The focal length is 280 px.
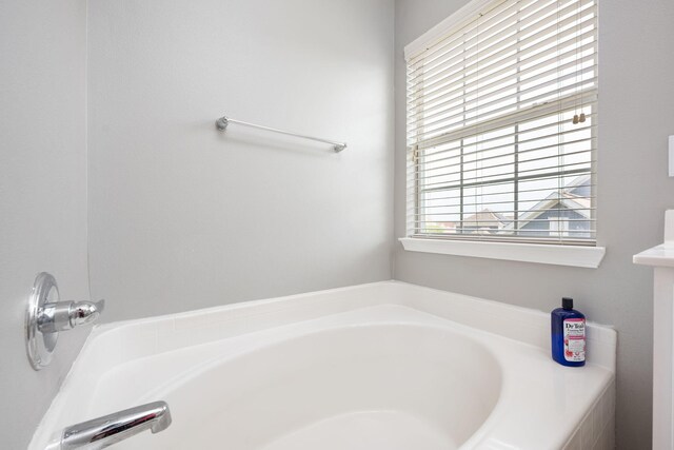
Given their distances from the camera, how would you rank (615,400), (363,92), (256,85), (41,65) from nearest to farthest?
(41,65) < (615,400) < (256,85) < (363,92)

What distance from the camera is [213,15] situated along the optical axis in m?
1.14

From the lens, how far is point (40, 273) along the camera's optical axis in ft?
1.76

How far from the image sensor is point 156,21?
103 cm

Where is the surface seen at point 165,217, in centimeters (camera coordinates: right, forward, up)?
(-63, 105, 3)

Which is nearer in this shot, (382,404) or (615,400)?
(615,400)

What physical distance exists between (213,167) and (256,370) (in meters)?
0.80

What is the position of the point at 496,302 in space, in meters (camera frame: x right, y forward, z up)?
(0.67, 1.19, -0.33)

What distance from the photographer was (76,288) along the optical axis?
2.63 feet

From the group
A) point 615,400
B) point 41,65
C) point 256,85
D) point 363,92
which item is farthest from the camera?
point 363,92

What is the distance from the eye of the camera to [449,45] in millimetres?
1406

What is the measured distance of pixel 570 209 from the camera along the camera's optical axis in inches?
39.6

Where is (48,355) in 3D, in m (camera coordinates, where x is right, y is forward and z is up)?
(-0.55, 0.54, -0.25)

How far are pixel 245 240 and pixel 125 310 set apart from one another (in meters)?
0.47

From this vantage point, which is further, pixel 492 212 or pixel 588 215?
pixel 492 212

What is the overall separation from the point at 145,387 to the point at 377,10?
6.71ft

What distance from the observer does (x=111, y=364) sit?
3.06 ft

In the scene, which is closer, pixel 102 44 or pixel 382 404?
pixel 102 44

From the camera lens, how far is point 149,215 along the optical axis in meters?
1.02

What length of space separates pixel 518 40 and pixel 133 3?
1.44 m

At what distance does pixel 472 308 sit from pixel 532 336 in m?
0.24

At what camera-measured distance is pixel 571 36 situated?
3.32ft

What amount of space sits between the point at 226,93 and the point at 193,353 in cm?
102
